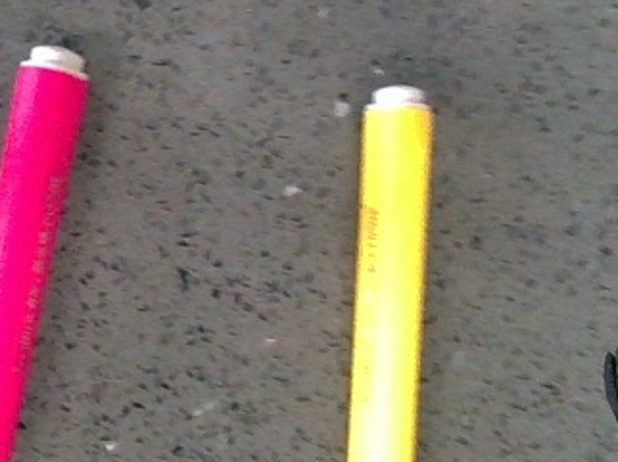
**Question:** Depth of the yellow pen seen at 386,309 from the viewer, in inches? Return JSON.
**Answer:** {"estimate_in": 7}

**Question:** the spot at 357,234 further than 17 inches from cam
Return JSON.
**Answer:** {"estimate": false}

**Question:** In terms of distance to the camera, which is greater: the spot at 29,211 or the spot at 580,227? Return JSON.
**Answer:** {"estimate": "spot at 580,227"}

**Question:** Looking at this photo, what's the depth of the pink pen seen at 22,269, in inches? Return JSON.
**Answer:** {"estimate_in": 7}

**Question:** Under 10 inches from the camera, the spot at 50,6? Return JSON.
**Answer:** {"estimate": true}

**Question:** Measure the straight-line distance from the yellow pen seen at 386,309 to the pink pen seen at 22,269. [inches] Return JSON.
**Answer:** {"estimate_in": 3}

